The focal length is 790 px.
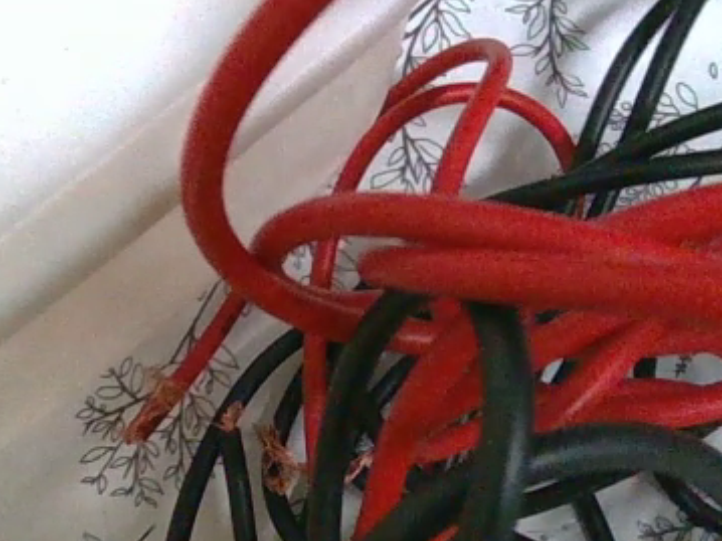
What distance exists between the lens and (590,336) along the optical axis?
69 mm

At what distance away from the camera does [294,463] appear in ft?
0.369

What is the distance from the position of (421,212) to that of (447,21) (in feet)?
0.289

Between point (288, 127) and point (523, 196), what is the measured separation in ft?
0.136

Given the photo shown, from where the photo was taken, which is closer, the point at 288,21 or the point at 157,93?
the point at 288,21

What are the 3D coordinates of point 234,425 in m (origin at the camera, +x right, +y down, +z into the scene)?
(-0.019, 0.024, 0.118)

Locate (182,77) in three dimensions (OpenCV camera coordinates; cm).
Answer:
(-3.0, -3.3, 13.4)

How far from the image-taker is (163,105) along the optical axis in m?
0.132

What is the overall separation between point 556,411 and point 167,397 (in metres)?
0.069

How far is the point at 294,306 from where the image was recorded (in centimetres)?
7.5

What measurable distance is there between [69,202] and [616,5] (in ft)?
0.328

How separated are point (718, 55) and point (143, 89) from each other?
3.90 inches

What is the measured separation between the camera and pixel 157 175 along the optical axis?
12.8cm

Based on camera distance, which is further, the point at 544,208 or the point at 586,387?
the point at 544,208

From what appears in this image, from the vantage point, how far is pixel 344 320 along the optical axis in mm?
75

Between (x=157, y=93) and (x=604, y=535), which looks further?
(x=157, y=93)

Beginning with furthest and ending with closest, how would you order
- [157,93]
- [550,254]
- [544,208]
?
[157,93], [544,208], [550,254]

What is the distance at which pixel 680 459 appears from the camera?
61mm

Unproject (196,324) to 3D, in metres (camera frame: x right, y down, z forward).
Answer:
(-0.026, 0.009, 0.124)

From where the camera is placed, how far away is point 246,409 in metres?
0.120

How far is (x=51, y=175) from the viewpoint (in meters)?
0.129

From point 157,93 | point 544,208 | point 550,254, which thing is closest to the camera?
point 550,254

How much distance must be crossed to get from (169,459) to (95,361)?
0.065ft
